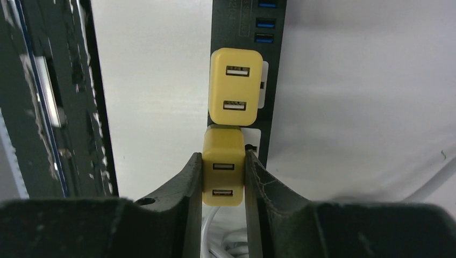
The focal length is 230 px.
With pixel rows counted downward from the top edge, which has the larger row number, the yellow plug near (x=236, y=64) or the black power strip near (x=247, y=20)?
the yellow plug
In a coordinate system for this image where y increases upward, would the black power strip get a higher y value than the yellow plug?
yes
